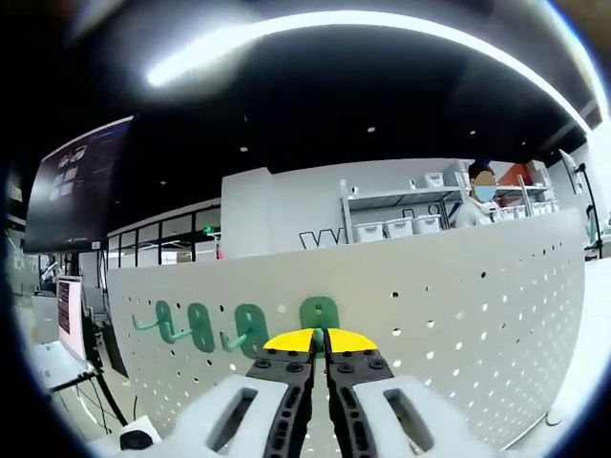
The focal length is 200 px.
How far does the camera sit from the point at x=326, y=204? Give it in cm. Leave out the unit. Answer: 276
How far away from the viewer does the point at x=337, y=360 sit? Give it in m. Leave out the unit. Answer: 0.07
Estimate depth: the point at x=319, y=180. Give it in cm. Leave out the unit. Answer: 284
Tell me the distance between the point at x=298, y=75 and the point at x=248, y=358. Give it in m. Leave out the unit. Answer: 2.13
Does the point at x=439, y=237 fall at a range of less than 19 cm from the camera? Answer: yes
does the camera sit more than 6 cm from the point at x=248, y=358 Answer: yes
